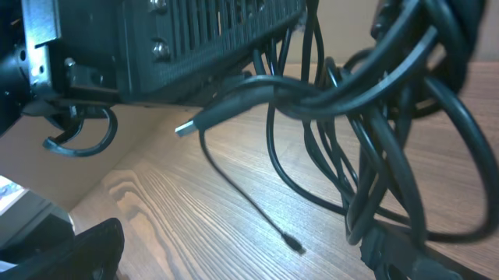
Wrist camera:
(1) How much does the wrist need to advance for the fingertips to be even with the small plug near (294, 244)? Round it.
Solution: 0.23 meters ahead.
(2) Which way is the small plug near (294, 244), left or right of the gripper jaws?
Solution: The answer is right.
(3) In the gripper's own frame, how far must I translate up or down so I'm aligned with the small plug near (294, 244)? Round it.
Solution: Shift 0.26 meters down.
